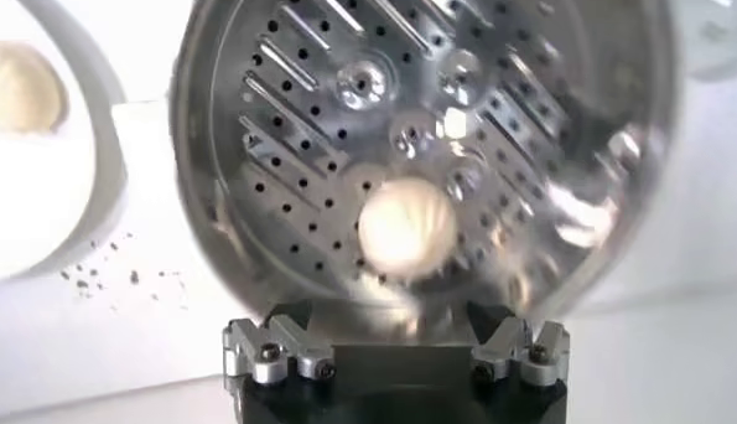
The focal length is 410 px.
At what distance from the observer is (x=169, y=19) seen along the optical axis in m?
0.380

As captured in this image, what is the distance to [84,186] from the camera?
1.285 ft

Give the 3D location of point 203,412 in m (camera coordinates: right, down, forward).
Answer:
(-0.190, 0.231, 0.467)

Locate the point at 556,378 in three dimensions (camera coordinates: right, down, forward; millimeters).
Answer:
(70, 61, 148)

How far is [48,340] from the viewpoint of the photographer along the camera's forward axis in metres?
0.461

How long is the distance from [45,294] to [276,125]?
1.161 feet

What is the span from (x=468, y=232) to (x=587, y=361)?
24.1 cm

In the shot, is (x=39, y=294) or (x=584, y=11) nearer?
(x=584, y=11)

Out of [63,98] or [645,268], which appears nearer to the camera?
[63,98]

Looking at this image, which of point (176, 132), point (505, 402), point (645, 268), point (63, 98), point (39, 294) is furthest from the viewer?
point (645, 268)

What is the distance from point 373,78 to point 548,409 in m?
0.244

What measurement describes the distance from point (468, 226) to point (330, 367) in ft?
0.758

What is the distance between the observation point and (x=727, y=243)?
22.72 inches

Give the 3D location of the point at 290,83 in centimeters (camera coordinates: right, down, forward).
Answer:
(-5.6, -9.3, 29.3)

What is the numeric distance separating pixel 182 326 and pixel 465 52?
0.438 m

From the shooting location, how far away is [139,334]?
483mm

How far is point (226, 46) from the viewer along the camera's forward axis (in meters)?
0.272

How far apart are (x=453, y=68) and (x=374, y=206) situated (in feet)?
0.405

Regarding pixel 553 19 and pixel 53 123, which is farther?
pixel 53 123

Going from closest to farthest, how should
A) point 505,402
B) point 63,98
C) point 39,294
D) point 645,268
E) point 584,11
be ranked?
point 505,402
point 584,11
point 63,98
point 39,294
point 645,268

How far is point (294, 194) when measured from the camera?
321mm

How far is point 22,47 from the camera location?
353mm

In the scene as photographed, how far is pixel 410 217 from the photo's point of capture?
0.299 meters
